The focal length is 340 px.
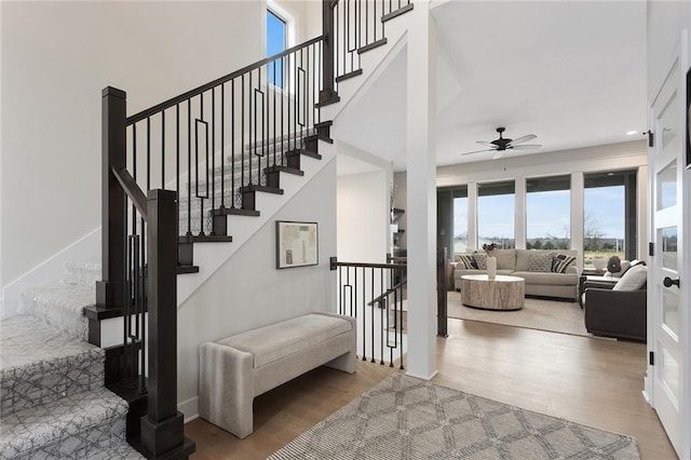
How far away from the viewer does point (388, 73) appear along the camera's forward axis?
3420 mm

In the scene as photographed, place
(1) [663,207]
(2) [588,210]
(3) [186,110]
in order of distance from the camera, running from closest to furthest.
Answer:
(1) [663,207] < (3) [186,110] < (2) [588,210]

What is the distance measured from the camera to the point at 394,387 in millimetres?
2732

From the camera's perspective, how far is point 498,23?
2971 mm

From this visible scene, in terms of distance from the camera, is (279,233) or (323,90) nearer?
(279,233)

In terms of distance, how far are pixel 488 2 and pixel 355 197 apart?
343cm

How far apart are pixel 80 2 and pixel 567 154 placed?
27.4ft

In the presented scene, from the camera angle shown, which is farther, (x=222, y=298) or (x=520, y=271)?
(x=520, y=271)

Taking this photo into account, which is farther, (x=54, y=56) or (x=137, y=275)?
(x=54, y=56)

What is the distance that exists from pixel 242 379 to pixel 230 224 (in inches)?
43.7

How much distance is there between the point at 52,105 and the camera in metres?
2.73

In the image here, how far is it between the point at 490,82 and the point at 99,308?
4397 millimetres

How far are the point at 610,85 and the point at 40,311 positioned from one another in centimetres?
611

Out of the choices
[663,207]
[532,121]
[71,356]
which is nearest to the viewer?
[71,356]

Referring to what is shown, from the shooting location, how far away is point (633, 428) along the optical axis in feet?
7.15

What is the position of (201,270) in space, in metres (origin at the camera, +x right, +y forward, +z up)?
(-1.00, 2.36, -0.28)

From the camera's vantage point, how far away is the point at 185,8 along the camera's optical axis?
3.62 m

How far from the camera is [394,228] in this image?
705cm

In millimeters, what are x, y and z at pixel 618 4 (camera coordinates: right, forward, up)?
(2166, 2705, 1789)

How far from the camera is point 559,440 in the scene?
2029 mm

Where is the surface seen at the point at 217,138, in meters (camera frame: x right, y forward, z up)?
(-1.50, 3.98, 1.07)

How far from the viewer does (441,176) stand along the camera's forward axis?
8.91 m

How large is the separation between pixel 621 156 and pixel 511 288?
3947mm
